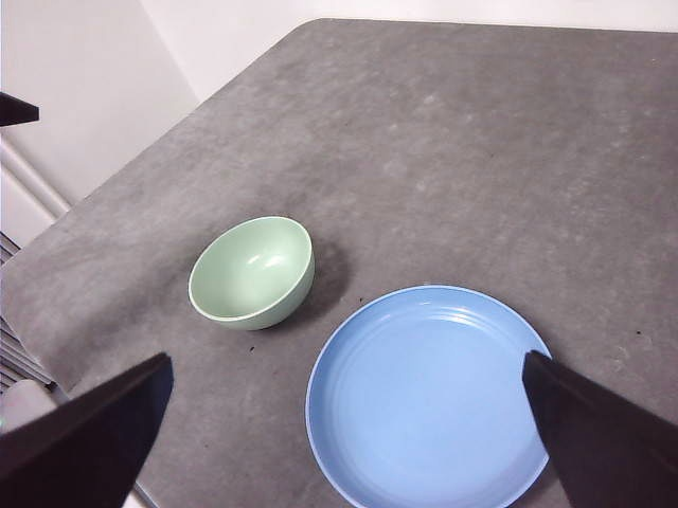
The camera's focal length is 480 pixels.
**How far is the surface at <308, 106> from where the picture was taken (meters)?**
0.768 m

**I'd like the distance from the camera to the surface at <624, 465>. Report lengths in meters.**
0.084 m

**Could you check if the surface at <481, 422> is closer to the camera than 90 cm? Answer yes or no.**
yes

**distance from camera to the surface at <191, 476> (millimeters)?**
414 mm

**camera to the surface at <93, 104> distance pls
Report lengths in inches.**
51.5 in

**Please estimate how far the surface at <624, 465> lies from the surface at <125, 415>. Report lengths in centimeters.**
9.6 cm

